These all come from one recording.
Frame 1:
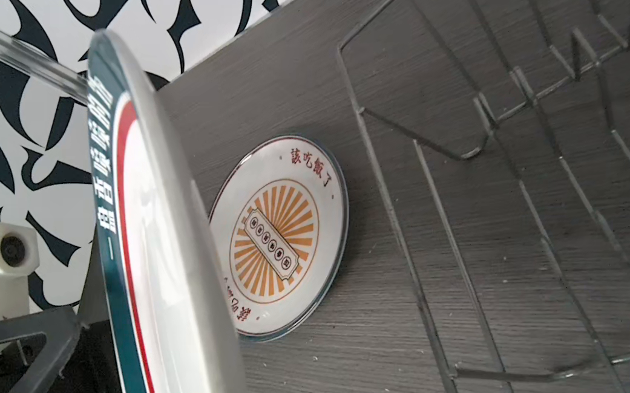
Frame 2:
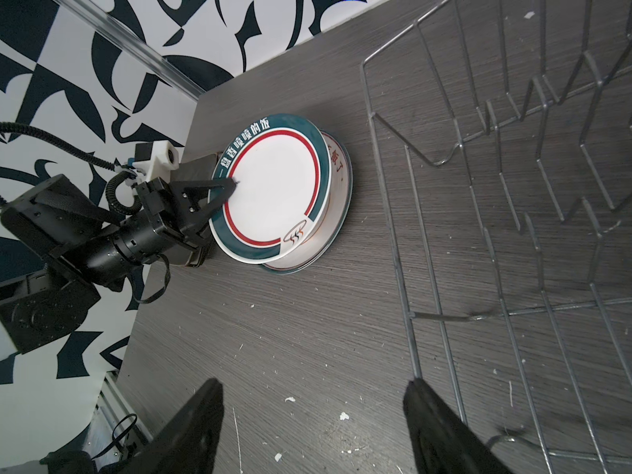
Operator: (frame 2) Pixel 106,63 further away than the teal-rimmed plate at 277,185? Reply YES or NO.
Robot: YES
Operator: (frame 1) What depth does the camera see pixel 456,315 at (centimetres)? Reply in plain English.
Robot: About 29.3 centimeters.
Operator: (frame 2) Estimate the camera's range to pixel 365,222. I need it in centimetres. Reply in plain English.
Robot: Looks like 31.9 centimeters.
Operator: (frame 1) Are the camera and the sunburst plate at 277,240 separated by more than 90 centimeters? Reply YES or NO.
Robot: NO
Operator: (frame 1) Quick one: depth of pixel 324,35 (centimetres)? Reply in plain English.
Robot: It's roughly 48.0 centimeters from the lens.
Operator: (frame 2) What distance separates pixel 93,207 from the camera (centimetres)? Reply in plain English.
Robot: That's 30.2 centimeters.
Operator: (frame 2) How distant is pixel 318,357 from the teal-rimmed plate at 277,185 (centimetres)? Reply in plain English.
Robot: My estimate is 20.2 centimeters.
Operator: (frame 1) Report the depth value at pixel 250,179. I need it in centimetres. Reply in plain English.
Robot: I'd say 46.7 centimeters.
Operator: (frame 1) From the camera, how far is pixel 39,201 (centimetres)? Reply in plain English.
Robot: Pixel 39,201 sits about 68.7 centimeters away.
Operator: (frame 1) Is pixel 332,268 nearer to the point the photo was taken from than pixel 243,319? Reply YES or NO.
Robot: YES
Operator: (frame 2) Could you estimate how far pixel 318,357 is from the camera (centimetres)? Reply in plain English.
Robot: 31.2 centimeters, roughly.
